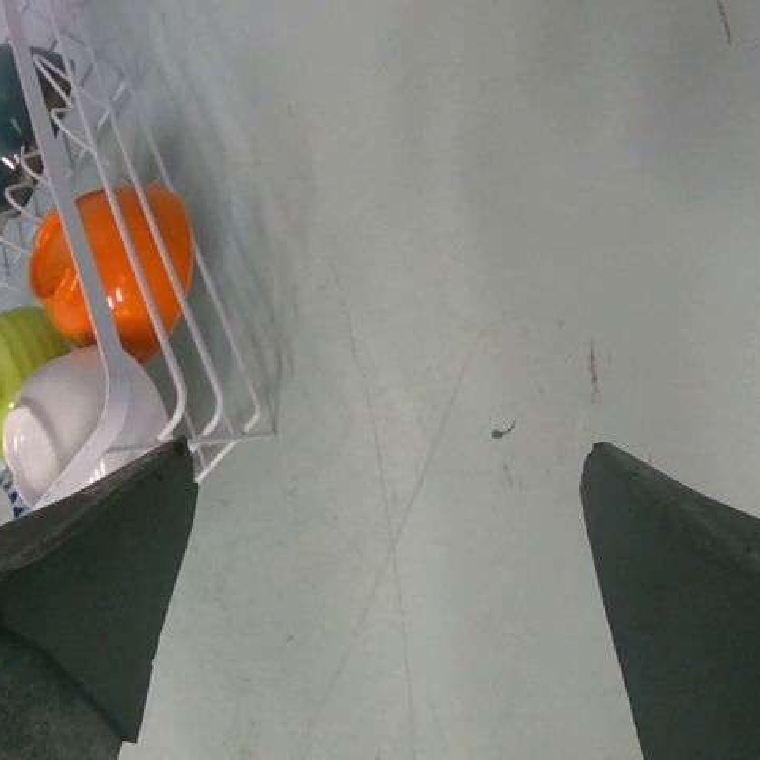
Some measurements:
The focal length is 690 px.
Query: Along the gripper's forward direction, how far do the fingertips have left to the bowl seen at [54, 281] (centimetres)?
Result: 21.3 cm
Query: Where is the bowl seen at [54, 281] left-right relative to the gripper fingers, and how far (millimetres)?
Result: left 195 mm
